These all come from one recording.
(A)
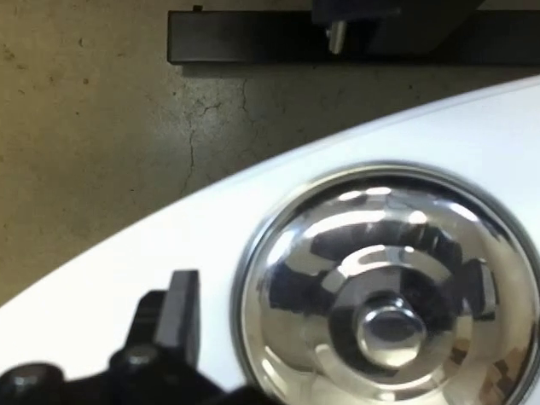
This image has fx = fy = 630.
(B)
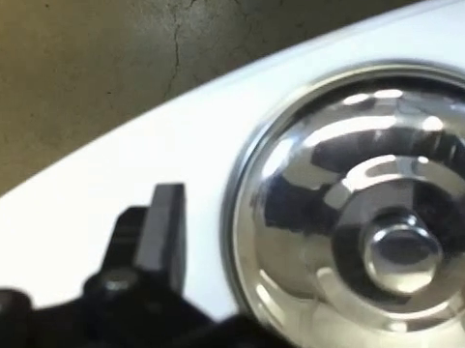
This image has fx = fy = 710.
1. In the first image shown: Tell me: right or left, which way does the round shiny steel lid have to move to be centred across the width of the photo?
left
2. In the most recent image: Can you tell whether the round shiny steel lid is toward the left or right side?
right
